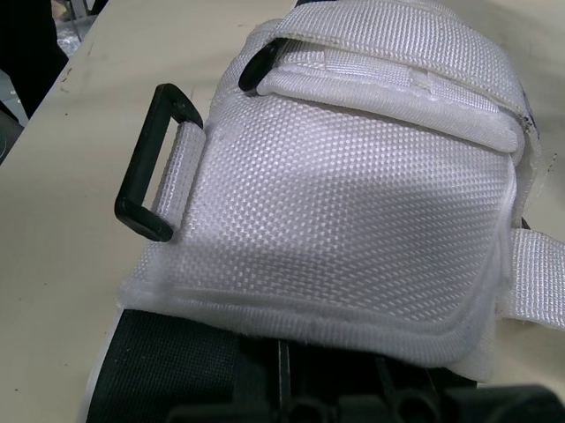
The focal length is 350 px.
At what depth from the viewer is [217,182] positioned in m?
0.071

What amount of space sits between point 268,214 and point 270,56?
0.038 metres

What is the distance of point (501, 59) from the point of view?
9.0 cm

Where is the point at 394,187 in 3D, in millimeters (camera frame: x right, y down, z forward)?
(22, -5, 68)

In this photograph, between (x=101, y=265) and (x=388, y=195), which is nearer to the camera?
(x=388, y=195)

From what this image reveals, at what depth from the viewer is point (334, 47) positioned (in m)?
0.080

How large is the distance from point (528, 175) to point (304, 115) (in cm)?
6.9

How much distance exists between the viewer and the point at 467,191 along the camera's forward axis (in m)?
0.073

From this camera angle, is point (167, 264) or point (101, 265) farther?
point (101, 265)

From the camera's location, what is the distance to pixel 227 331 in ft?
0.212

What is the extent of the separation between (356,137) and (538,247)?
0.249 feet

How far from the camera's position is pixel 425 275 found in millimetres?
66

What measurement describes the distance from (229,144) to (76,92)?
97 mm

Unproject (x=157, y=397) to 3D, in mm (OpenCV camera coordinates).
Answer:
(-24, 35, 65)

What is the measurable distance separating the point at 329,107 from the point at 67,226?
8.7 centimetres

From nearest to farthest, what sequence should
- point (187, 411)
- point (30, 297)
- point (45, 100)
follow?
point (187, 411) < point (30, 297) < point (45, 100)

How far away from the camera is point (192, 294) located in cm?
6.6

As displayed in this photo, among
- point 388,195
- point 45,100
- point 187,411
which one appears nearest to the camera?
point 187,411

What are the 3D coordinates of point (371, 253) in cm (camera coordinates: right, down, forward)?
(1.7, 0.8, 6.5)

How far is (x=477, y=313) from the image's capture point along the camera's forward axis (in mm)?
69

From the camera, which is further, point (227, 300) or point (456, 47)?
point (456, 47)

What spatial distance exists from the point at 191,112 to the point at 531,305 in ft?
0.350

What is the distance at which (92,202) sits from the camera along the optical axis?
112 millimetres
